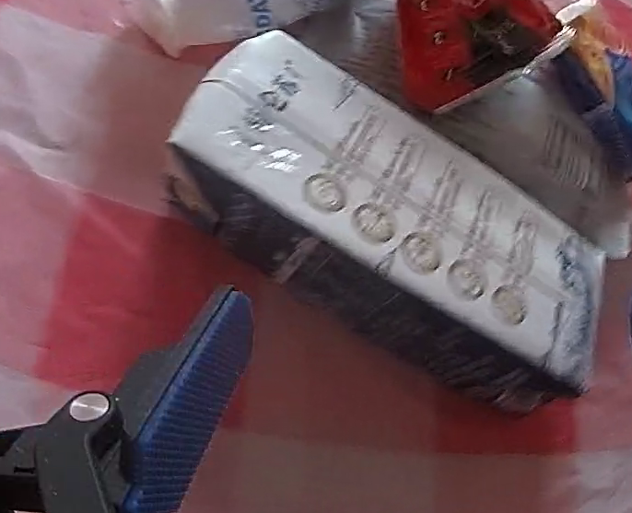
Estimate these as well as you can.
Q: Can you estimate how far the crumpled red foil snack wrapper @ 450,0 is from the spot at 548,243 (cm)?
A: 8.4 cm
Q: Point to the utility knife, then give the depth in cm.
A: I can't answer that: there isn't a utility knife in the photo.
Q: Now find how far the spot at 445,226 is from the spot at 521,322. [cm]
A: 3.4 cm
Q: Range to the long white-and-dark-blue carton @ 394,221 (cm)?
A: 14.3 cm
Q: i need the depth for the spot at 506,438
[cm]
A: 17.0 cm
